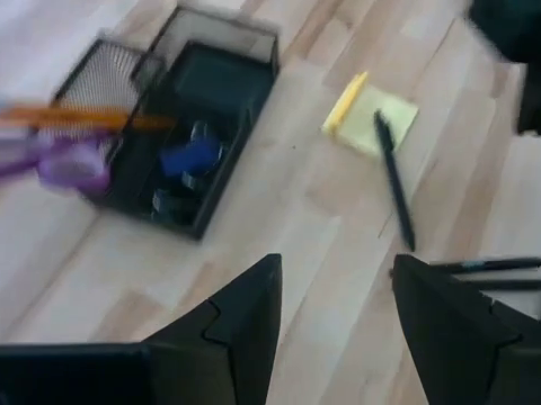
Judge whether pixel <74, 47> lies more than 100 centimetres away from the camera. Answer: no
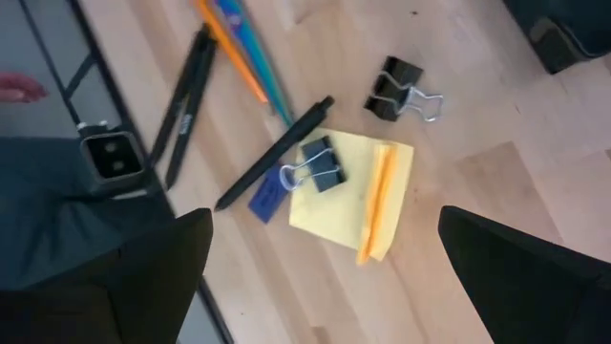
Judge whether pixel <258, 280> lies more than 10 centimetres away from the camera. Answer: yes
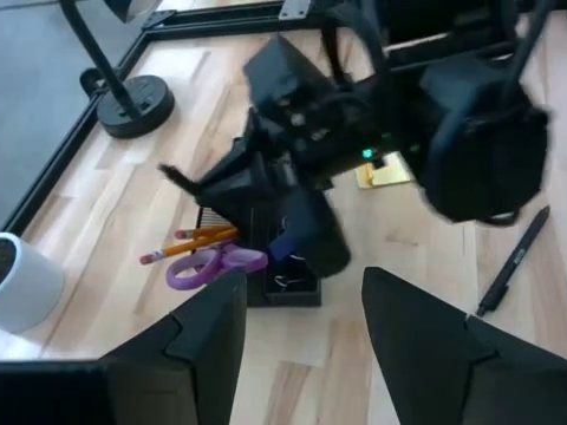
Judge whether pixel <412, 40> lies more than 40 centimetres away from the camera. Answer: no
